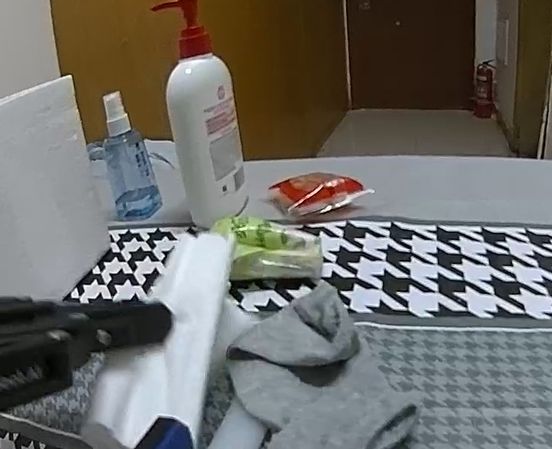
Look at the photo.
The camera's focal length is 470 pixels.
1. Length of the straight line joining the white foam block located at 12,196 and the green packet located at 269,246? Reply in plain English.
Going straight from the white foam block located at 12,196 to the green packet located at 269,246 covers 194 millimetres.
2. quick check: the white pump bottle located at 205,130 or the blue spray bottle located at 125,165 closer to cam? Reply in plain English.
Looking at the white pump bottle located at 205,130 and the blue spray bottle located at 125,165, what sits nearer the lens is the white pump bottle.
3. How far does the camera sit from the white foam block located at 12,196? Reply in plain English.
From where the picture was taken, the white foam block located at 12,196 is about 299 millimetres away.
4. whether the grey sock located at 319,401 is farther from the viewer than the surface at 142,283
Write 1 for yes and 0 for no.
0
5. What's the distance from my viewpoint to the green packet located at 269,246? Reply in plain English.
The distance from the camera to the green packet located at 269,246 is 306 millimetres.
